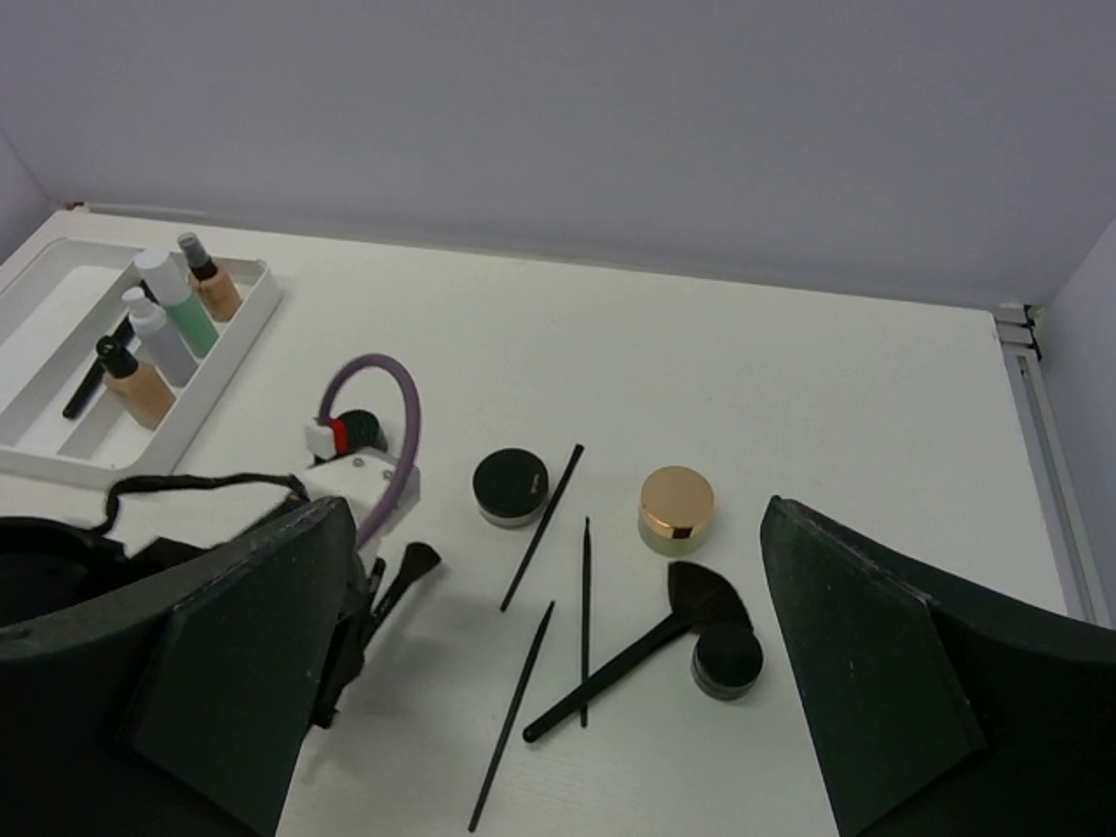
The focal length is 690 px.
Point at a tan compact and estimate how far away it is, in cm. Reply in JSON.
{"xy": [675, 497], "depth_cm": 51.8}
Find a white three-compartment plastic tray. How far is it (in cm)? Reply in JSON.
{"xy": [60, 304], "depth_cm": 73.8}
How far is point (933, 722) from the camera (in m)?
0.079
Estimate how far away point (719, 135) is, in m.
0.629
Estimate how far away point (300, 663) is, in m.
0.121
